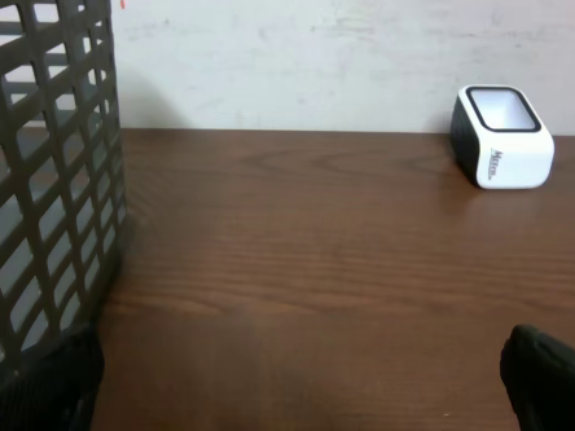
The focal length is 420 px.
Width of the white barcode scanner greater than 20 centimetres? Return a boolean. false
